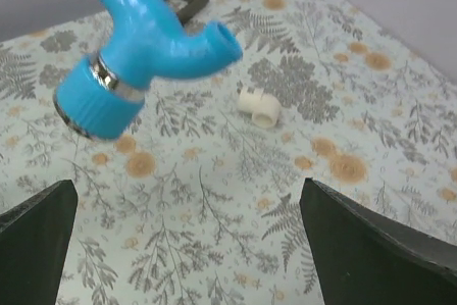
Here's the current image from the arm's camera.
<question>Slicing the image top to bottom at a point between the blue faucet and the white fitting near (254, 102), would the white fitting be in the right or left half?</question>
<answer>Right.</answer>
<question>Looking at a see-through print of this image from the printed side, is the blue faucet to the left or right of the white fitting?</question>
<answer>Left.</answer>
